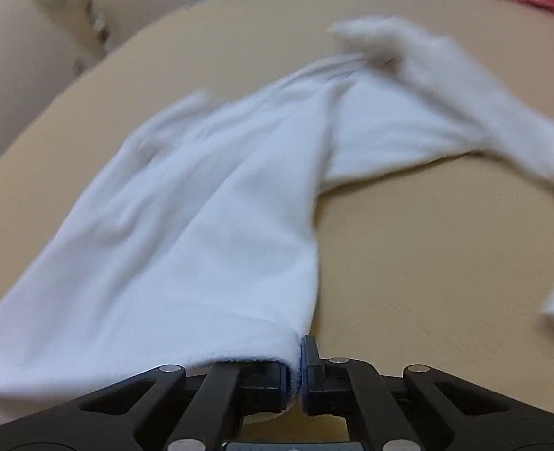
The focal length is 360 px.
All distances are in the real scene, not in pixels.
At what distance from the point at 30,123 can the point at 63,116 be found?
125.7cm

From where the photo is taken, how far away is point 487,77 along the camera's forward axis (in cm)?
26.9

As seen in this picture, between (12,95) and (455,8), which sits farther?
(12,95)

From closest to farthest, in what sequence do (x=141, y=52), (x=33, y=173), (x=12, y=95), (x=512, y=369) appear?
(x=512, y=369)
(x=33, y=173)
(x=141, y=52)
(x=12, y=95)

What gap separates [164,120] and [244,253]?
0.731 feet

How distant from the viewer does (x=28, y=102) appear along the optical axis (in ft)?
4.805

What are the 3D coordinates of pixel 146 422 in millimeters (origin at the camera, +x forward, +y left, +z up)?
(63, 27, -39)

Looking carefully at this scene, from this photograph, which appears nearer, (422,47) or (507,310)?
(507,310)

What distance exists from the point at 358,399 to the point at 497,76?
47.0cm

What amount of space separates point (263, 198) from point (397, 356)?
12.0 cm

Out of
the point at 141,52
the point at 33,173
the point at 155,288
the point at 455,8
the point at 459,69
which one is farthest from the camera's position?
the point at 141,52

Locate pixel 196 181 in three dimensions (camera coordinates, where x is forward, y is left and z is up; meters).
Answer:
(0.252, 0.057, 0.032)

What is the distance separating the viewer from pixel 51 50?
1.540 meters

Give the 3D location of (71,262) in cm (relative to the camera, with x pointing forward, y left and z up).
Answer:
(21.8, 14.0, -2.2)

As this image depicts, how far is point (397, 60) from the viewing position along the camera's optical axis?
1.123ft

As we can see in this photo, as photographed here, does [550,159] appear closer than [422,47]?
Yes

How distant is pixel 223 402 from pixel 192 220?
0.163 metres

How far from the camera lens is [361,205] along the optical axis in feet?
0.841

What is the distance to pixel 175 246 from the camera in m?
0.214

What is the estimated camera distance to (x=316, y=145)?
26.8 centimetres

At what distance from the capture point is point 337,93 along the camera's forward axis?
321 millimetres

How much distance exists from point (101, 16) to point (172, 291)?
212.0 cm

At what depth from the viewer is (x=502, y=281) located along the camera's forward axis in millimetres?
189
